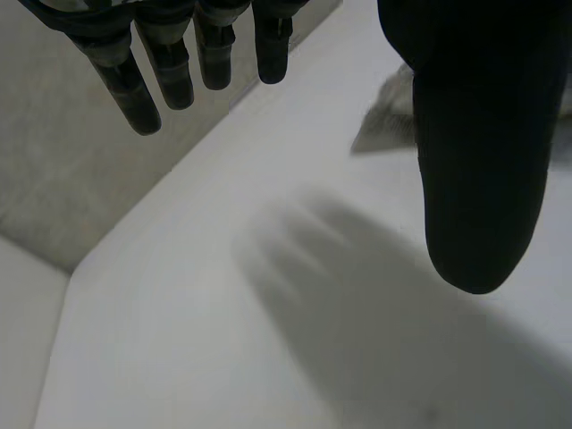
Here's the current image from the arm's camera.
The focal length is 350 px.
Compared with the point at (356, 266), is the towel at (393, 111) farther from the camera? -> Yes
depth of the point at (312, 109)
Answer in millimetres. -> Roughly 411 millimetres
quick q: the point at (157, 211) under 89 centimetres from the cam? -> Yes
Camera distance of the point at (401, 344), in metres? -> Roughly 0.163 metres
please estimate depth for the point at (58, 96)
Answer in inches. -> Roughly 21.3 inches
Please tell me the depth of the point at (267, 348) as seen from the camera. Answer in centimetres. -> Roughly 21.4 centimetres
